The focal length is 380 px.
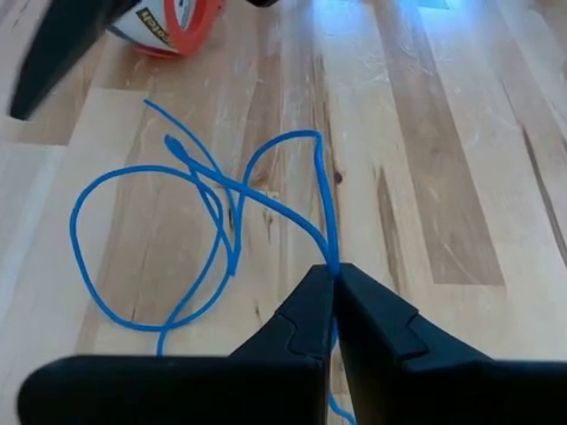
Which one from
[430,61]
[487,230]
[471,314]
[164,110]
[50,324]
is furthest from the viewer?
[430,61]

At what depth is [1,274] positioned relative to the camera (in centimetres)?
19.1

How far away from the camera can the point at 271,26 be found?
0.320 meters

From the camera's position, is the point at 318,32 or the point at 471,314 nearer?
the point at 471,314

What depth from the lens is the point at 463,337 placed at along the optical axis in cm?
20.0

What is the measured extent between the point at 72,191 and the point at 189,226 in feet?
0.233

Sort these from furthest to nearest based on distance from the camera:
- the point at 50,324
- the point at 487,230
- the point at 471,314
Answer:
the point at 487,230, the point at 471,314, the point at 50,324

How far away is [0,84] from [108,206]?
0.127 m

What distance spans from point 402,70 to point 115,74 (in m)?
0.220

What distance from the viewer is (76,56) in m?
0.115

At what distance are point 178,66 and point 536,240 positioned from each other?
272 mm

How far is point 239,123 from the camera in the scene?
26.1 cm

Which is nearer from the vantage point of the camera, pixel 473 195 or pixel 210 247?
pixel 210 247

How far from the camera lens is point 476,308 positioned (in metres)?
0.209

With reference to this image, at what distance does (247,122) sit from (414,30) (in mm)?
191

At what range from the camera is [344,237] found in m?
0.224

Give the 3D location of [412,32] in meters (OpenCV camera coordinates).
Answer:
(0.115, -0.160, 0.338)

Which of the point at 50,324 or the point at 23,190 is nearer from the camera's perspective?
the point at 50,324

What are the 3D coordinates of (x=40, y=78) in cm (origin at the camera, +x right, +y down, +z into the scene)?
(-6.8, -3.8, 10.7)

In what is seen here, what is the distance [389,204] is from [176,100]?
160 millimetres

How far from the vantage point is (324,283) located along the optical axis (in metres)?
0.087

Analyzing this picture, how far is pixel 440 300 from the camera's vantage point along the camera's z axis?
0.688 ft

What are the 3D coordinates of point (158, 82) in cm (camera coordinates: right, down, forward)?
(-8.9, -9.3, 27.3)
